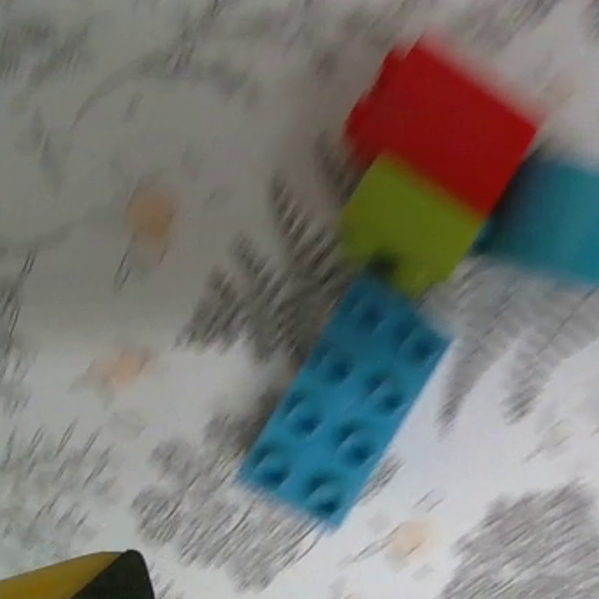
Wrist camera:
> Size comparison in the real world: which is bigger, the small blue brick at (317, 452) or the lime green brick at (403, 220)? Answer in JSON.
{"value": "small blue brick"}
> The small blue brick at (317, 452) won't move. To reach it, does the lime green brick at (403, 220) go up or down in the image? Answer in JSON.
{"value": "down"}
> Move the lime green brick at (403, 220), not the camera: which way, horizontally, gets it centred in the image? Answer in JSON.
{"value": "left"}
